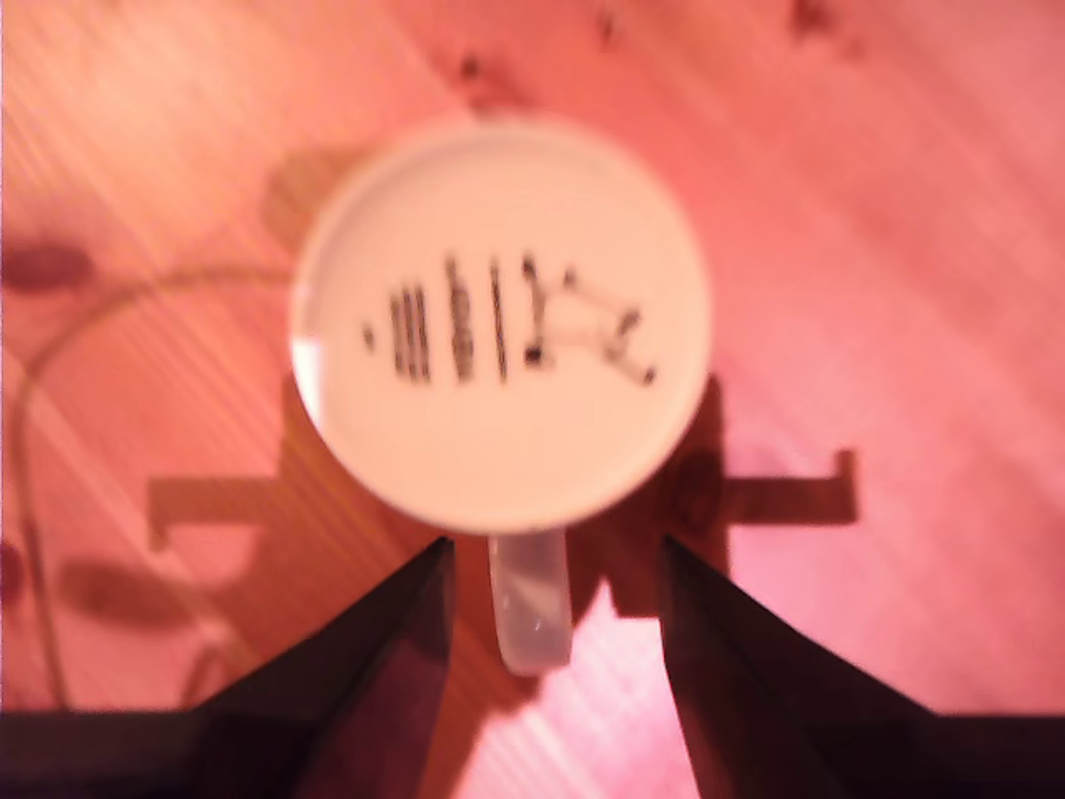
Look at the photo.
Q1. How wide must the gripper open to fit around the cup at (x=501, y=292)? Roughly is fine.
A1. 7 centimeters

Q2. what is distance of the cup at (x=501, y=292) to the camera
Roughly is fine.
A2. Roughly 13 centimeters from the viewpoint.

